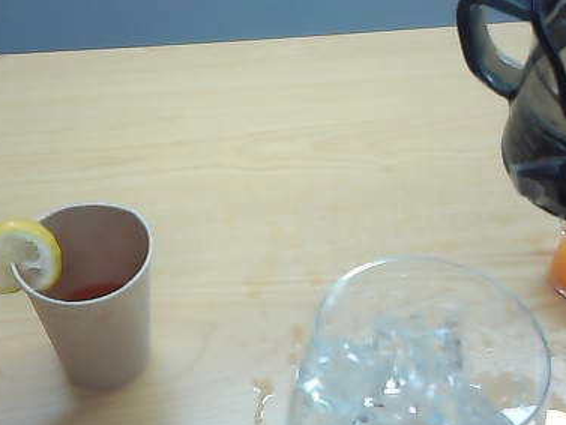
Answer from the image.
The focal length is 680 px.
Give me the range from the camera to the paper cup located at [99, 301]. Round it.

about 0.33 m

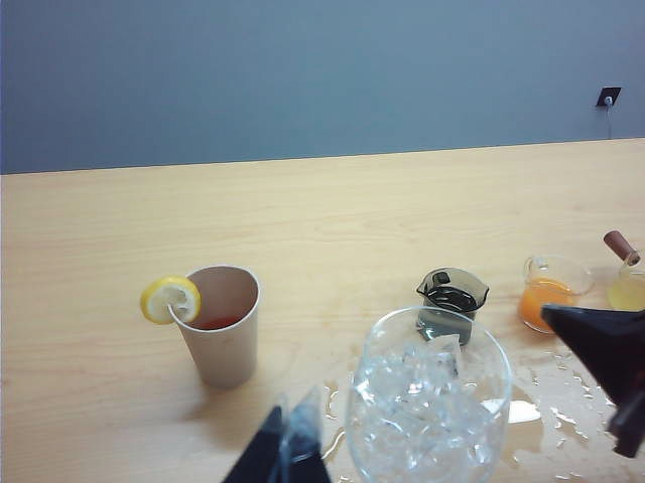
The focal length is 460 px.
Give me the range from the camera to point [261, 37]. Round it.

about 1.50 m

